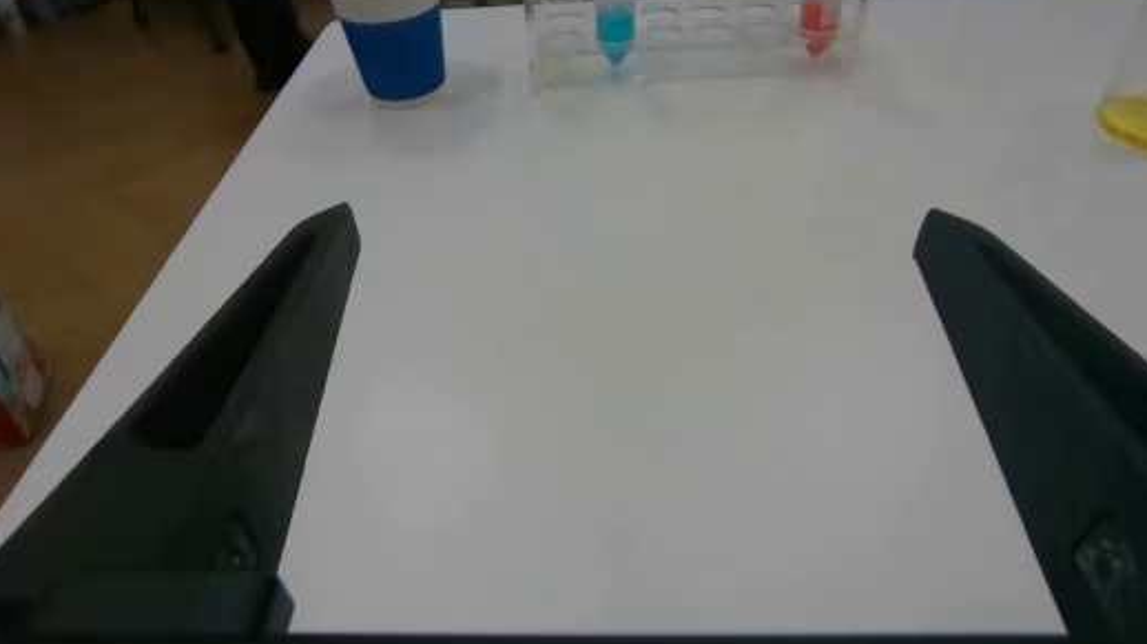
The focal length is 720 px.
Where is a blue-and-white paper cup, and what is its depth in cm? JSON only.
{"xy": [395, 38], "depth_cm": 47.7}
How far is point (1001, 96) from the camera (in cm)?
49.3
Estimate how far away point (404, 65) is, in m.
0.494
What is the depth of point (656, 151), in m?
0.459
